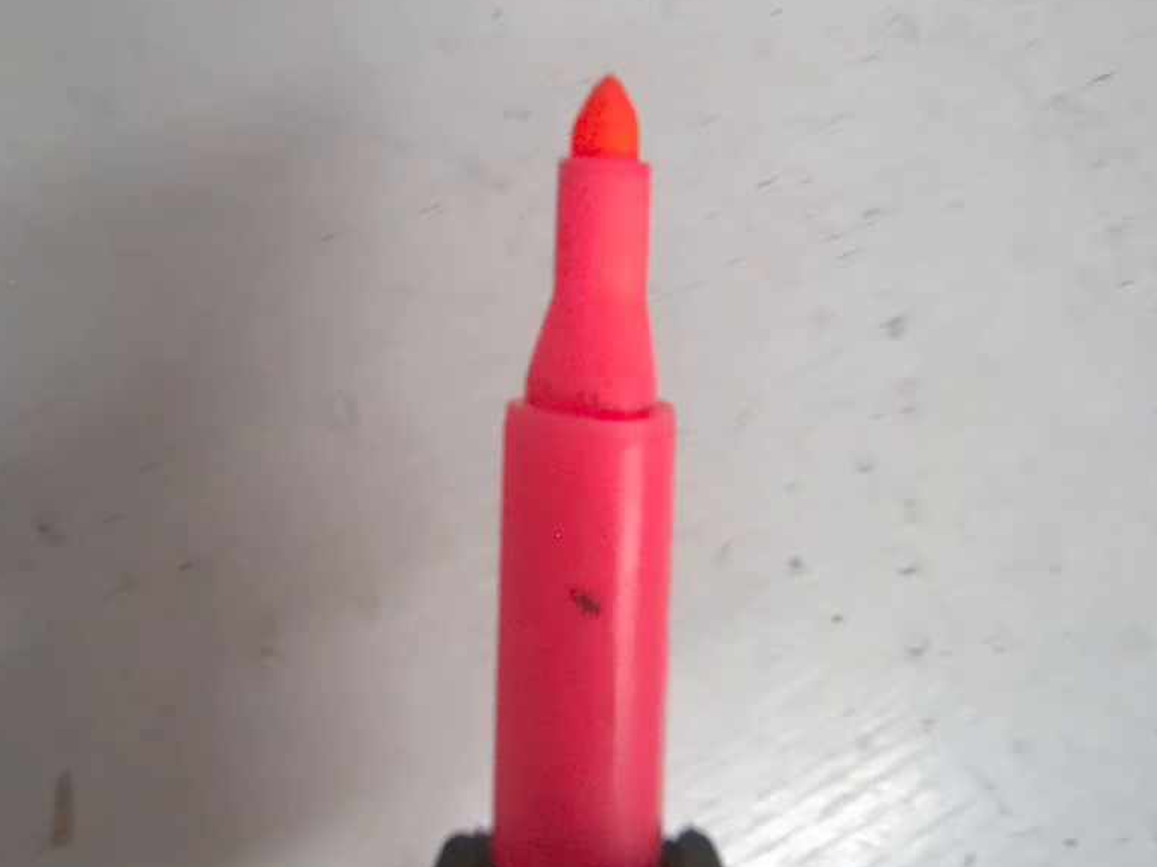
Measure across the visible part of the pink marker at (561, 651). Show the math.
Actual span ≈ 1.3 cm
Edges: (499, 650), (666, 655)
Span in pixels = √((666 − 499)² + (655 − 650)²) = 167 px
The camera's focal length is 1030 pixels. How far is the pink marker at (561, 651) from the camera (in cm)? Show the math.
Distance from the camera = focal length × actual span / span in pixels = 1030 × 1.3 / 167 = 8.0 cm
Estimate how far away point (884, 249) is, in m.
0.173
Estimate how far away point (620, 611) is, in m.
0.081
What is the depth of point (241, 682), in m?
0.135
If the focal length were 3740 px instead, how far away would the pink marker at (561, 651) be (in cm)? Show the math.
Distance from the camera = focal length × actual span / span in pixels = 3740 × 1.3 / 167 = 29.1 cm
